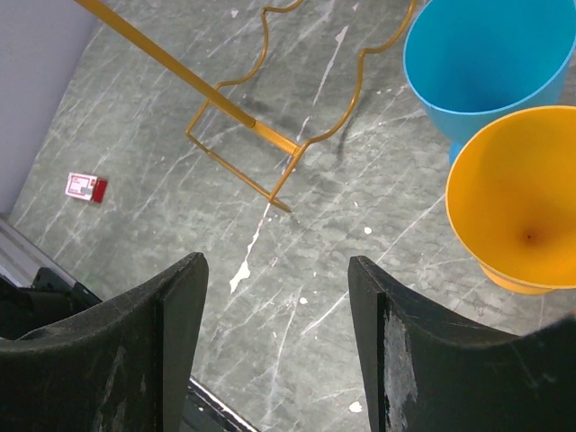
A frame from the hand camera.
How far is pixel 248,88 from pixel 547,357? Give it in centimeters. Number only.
48.5
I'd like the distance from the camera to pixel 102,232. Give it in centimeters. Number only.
55.8
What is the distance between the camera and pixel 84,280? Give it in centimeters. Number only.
55.4
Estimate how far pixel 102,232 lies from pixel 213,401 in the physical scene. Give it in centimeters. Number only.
29.3
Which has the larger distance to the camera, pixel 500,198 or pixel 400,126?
pixel 400,126
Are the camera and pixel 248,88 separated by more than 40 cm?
yes
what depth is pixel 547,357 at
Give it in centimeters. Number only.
3.9
